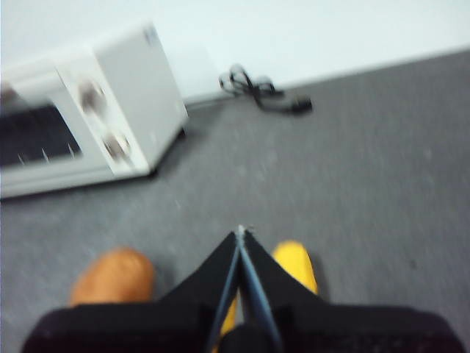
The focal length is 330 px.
Q1. In the end effector's frame, what displacement reaches the potato near column 114, row 276? I need it in m. Use a full sentence.
A1. The move that takes the tool tip to the potato near column 114, row 276, in its own frame, is 0.109 m to the left, 0.115 m down and 0.123 m forward.

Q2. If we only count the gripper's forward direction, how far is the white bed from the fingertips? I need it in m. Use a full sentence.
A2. This photo doesn't show any white bed.

